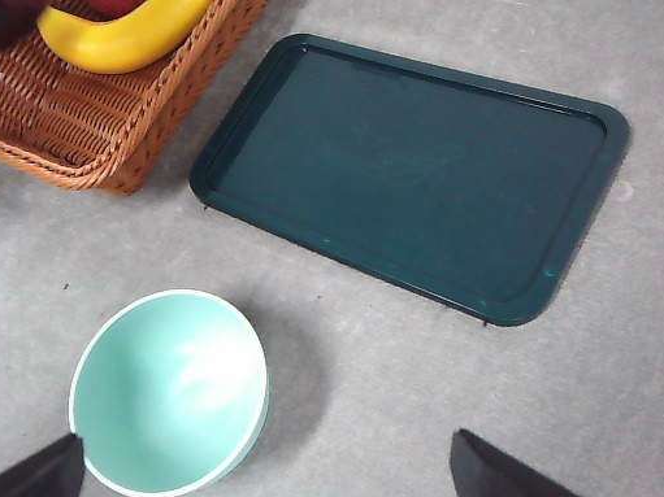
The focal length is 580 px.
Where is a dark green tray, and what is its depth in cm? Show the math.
Location: (413, 174)
Edge pixels: (242, 89), (587, 230)
Apparent span = √((587 − 242)² + (230 − 89)²) = 373 px
Real span ≈ 27.2 cm
Depth = focal length × real span / apparent span = 580 × 27.2 / 373 = 42.3 cm
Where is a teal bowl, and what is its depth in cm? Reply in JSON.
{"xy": [168, 391], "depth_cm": 39.0}
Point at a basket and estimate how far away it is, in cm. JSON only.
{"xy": [87, 110], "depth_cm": 50.3}
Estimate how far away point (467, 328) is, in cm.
35.0
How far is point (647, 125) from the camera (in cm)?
36.8
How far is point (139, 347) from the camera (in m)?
0.381
